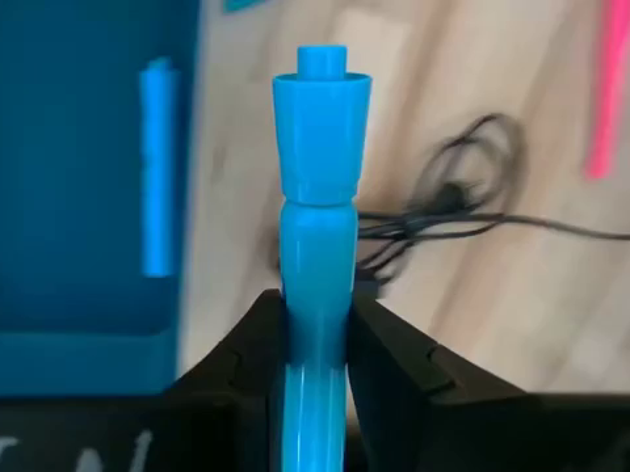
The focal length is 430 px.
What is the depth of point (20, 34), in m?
0.213
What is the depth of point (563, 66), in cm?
26.3
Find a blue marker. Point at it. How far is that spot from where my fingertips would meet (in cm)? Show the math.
Where the fingertips would meet: pixel (318, 314), depth: about 11.0 cm
Blue marker: pixel (158, 78), depth: about 21.7 cm
Forward = object depth - fingertip depth = 21.7 - 11.0 = 10.7 cm
Right of the fingertips: about -7.2 cm
Down from the fingertips: about -10.2 cm
Straight-line distance = sqrt(forward^2 + right^2 + down^2) = sqrt(10.7^2 + (-7.2)^2 + (-10.2)^2) = 16.4 cm
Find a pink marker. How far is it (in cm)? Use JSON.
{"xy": [612, 106], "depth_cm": 27.3}
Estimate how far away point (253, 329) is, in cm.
8.1
